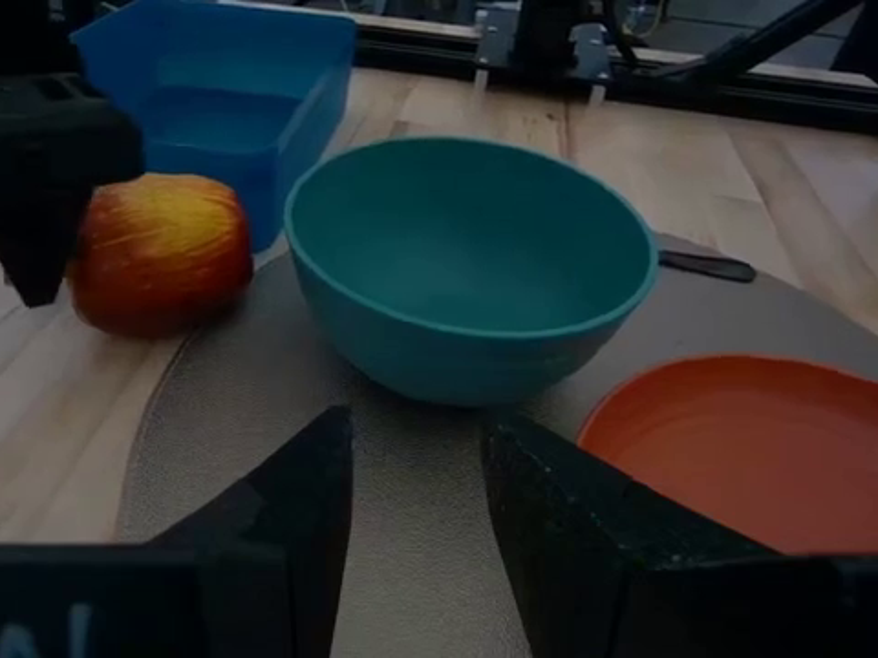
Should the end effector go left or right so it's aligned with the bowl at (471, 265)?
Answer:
Right.
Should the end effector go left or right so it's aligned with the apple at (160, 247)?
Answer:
Left.
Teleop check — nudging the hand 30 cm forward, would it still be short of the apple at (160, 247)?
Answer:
no
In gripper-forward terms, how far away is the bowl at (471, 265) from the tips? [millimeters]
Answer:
The bowl at (471, 265) is 201 mm ahead.
